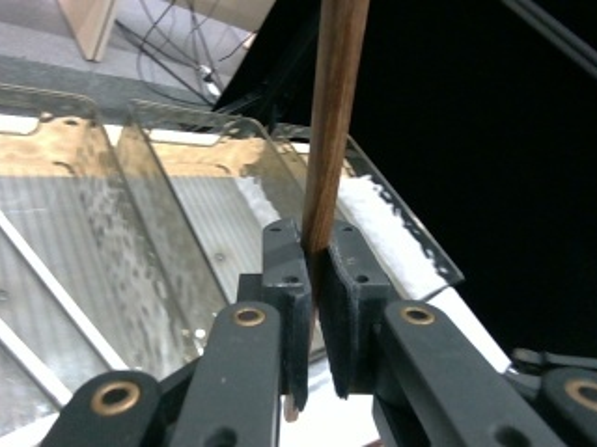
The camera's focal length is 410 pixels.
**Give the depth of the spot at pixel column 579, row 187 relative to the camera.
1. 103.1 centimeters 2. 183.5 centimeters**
1.

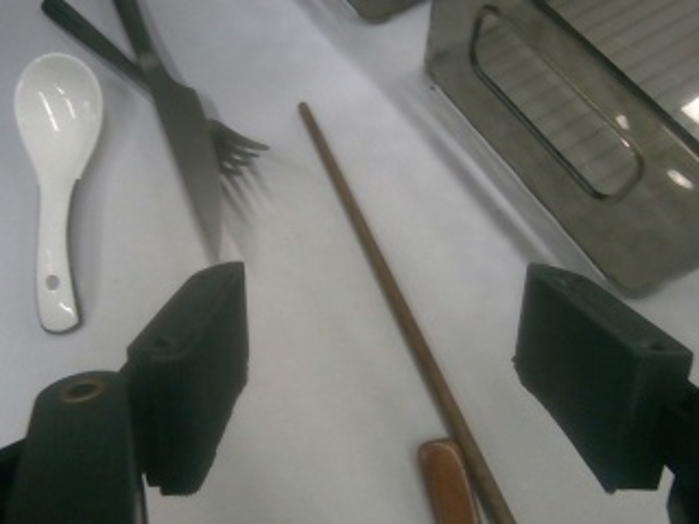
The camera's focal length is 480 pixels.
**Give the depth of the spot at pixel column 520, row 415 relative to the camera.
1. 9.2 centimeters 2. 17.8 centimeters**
2.

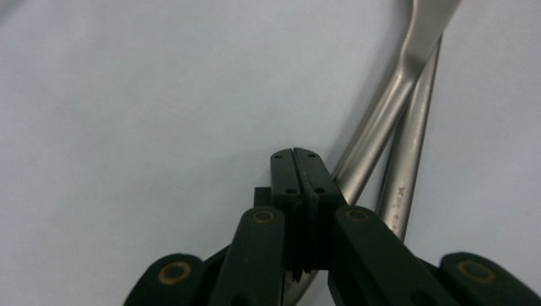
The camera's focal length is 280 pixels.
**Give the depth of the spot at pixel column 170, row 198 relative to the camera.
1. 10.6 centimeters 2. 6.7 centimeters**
1.

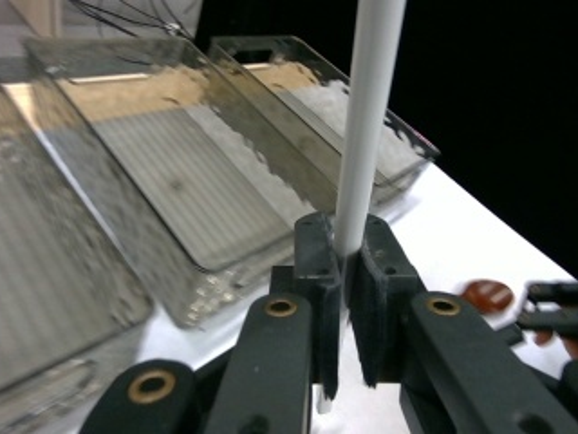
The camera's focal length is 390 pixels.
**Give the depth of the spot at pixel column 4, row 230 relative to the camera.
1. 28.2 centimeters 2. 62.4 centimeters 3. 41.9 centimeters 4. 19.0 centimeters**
1.

